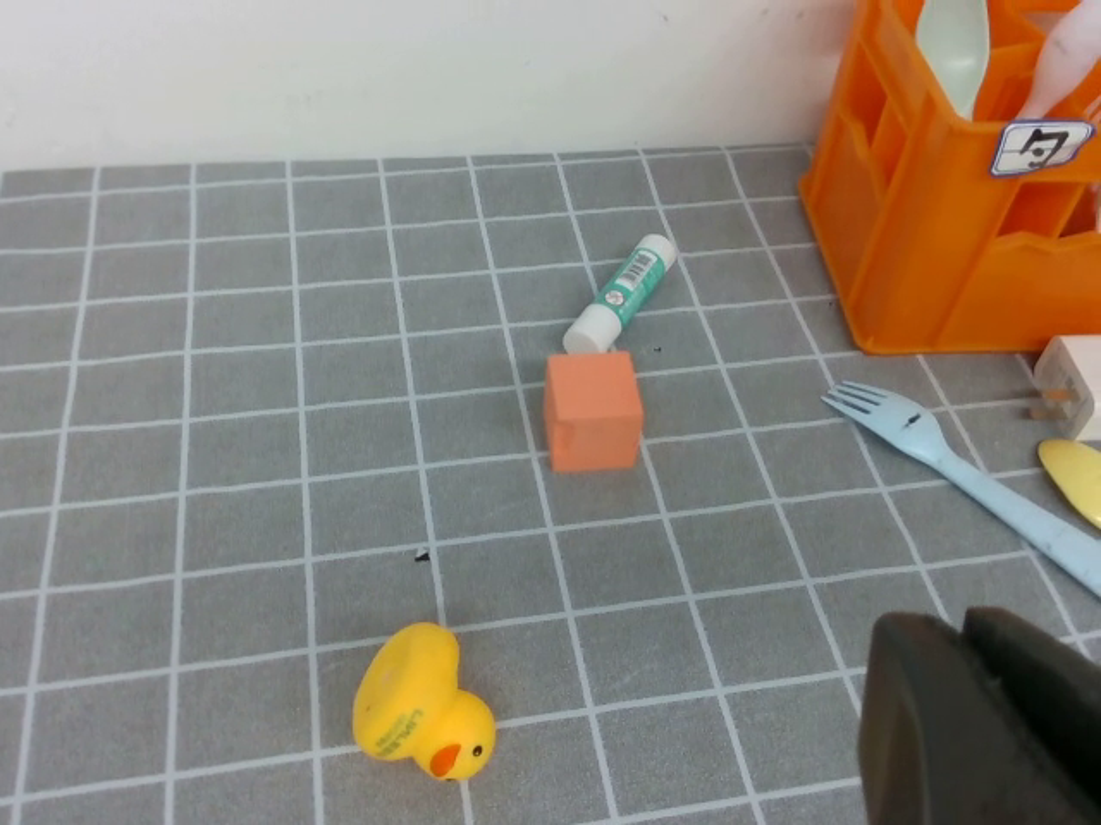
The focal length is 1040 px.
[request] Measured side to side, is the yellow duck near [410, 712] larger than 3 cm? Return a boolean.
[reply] true
